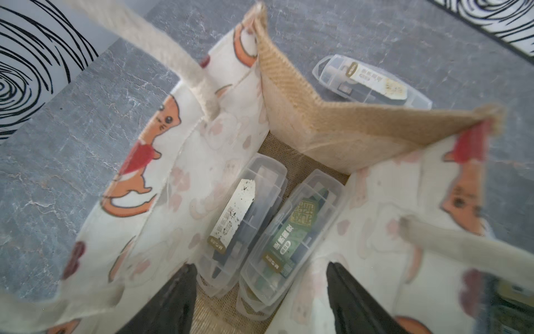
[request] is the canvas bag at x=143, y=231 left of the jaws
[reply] Yes.
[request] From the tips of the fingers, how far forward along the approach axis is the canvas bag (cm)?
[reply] 2.4
